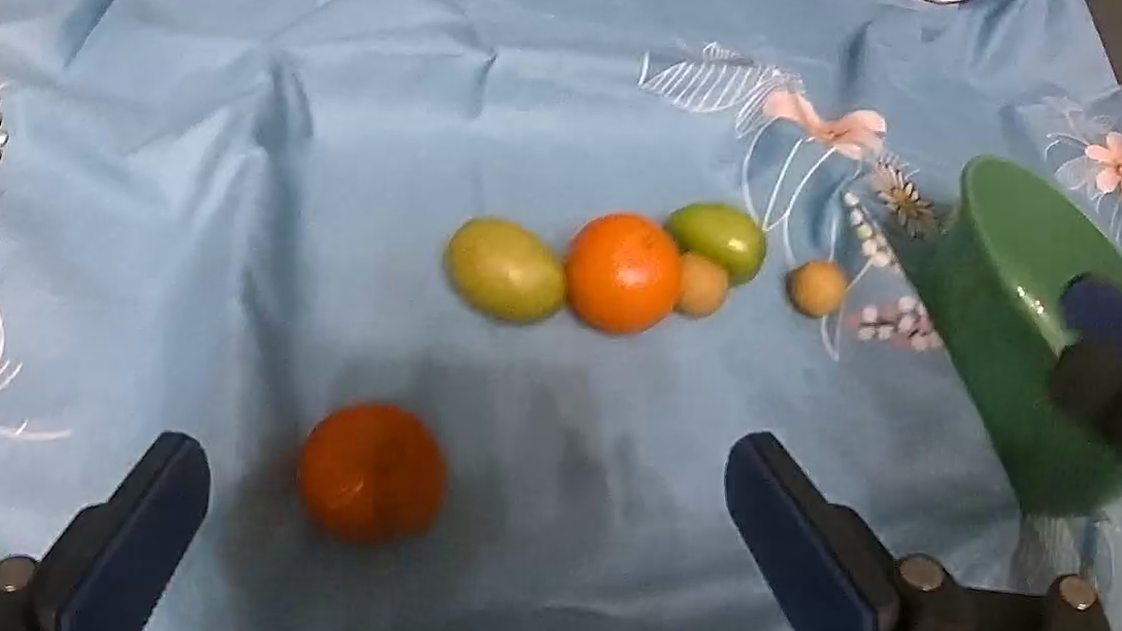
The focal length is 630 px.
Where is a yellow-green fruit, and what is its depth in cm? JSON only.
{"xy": [506, 268], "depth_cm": 22.1}
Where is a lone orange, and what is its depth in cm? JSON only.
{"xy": [372, 485], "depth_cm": 15.8}
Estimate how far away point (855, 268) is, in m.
0.263
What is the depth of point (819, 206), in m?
0.289
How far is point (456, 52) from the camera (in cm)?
29.6
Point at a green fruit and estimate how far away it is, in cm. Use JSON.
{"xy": [718, 234], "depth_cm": 25.3}
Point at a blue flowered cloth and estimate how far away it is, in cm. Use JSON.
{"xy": [267, 124], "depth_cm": 24.5}
